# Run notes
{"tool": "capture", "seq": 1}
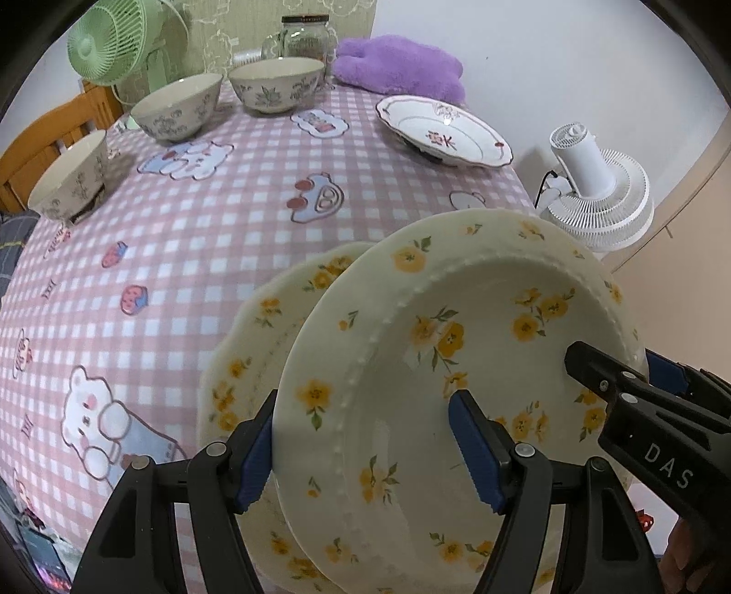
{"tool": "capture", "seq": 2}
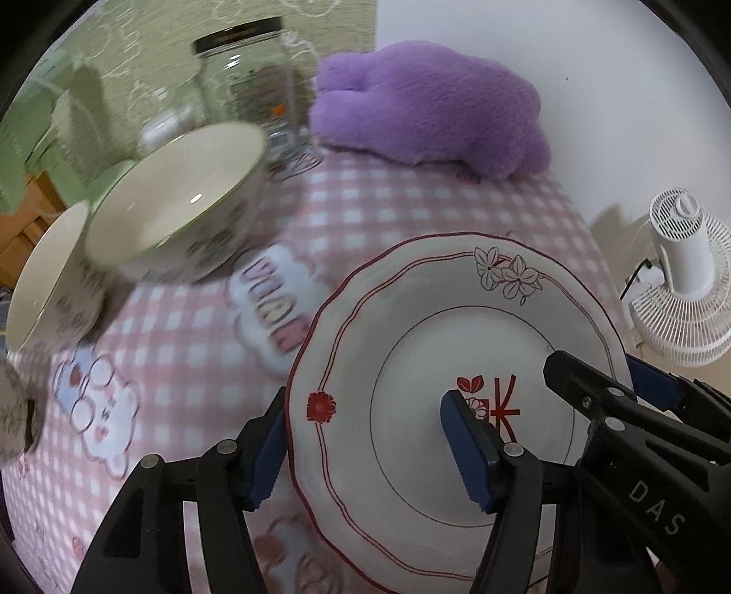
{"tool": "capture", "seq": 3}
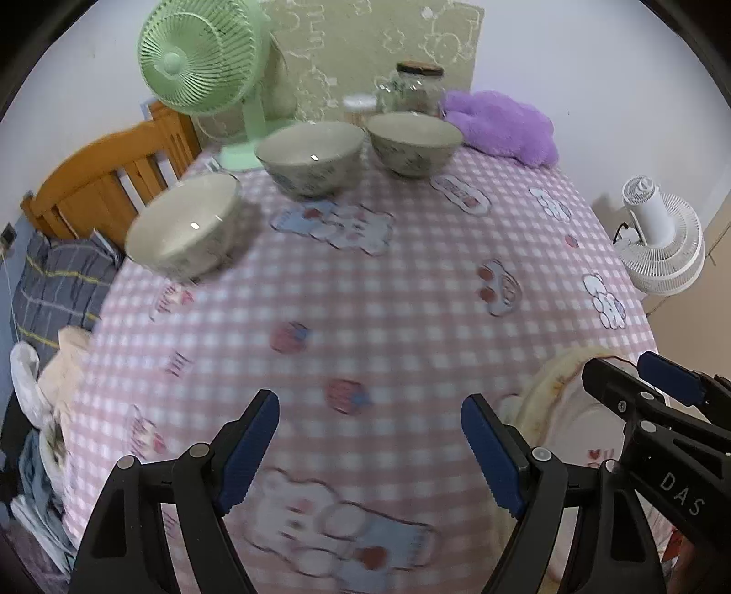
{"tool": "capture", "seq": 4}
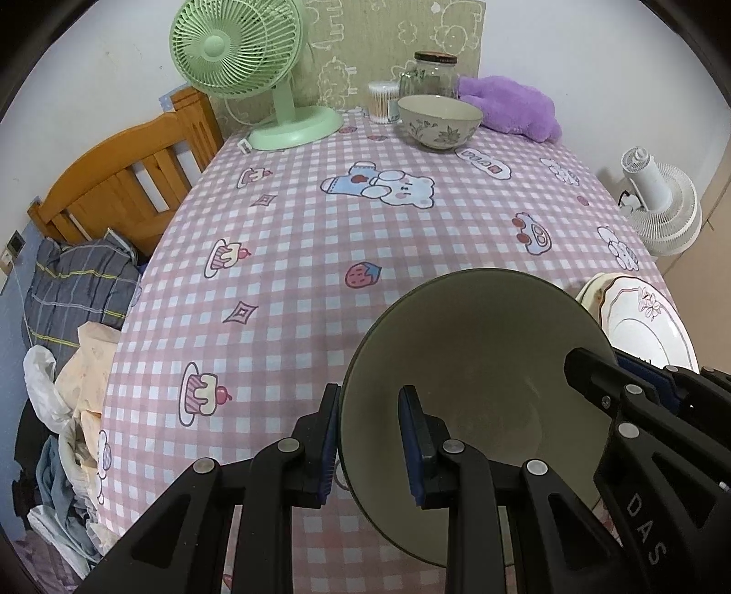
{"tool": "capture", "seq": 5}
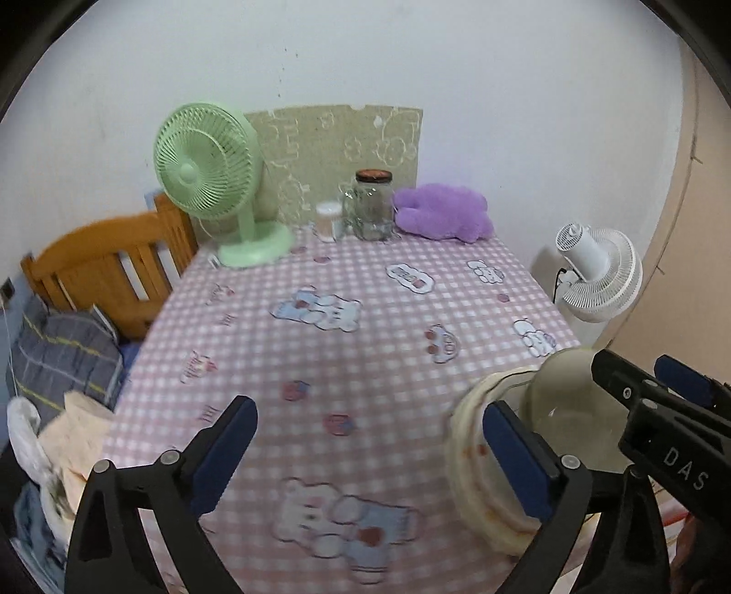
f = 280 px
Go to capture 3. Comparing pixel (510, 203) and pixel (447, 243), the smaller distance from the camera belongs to pixel (447, 243).
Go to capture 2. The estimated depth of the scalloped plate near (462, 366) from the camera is 130mm.
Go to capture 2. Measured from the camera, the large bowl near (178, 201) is 152mm away.
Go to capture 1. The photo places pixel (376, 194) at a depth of 235mm.
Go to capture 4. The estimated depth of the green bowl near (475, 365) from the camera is 139mm.
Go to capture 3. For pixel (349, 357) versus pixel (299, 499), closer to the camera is pixel (299, 499).
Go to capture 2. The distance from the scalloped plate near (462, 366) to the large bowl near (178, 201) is 209mm.
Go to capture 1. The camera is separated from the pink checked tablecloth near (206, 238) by 190mm.
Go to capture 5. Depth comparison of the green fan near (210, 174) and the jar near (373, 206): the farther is the jar.
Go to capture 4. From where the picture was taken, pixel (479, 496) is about 55mm away.
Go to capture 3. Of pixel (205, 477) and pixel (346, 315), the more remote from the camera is pixel (346, 315).
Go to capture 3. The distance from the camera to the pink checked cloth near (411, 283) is 248mm.
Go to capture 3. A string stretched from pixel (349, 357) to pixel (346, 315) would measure 38mm.
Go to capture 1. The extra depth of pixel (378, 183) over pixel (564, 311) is 126mm.
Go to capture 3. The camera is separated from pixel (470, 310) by 236mm.
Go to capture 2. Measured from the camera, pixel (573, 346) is 122mm away.
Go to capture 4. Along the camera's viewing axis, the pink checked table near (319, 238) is 264mm out.
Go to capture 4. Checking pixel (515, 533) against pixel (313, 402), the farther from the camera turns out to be pixel (313, 402).
